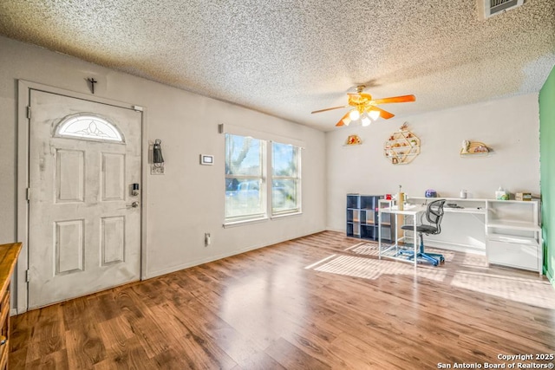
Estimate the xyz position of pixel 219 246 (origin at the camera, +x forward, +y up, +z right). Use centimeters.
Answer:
(397, -101, -94)

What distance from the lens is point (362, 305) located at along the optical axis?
2449 mm

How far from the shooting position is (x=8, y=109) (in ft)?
7.46

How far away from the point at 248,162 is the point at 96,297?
2.87m

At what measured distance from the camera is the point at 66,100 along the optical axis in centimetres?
257

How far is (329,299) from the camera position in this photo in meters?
2.59

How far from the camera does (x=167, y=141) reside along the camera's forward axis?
11.0ft

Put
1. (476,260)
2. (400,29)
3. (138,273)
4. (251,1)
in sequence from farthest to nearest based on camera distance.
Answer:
(476,260) → (138,273) → (400,29) → (251,1)

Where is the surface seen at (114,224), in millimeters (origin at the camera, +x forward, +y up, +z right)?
(2895, -474, -1933)

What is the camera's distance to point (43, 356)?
68.7 inches

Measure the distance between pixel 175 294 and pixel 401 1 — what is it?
343cm

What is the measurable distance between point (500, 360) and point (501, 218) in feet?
10.1

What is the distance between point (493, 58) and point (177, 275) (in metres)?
4.53

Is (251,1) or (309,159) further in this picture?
(309,159)

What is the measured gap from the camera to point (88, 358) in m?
1.73

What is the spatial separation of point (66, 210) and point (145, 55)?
6.05ft

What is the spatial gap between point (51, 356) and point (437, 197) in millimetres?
5401

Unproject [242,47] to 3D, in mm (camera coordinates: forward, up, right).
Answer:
(2398, 1358, -346)

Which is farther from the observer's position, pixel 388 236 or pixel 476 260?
pixel 388 236

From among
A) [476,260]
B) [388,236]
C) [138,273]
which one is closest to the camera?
[138,273]

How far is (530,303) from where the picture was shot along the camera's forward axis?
2.45 meters

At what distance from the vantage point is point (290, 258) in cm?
398

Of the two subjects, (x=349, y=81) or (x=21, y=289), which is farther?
(x=349, y=81)
